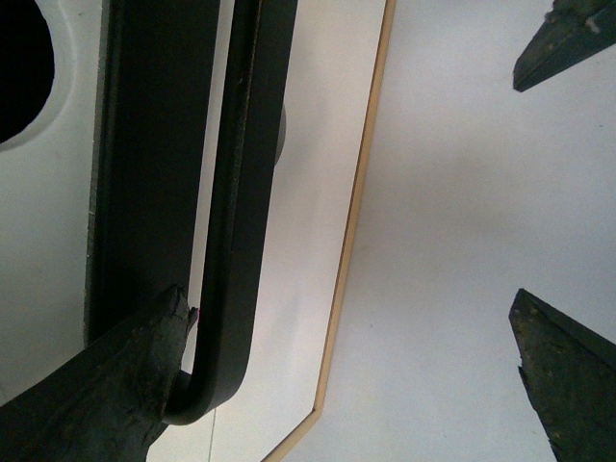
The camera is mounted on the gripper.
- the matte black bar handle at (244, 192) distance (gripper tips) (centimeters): 4.5
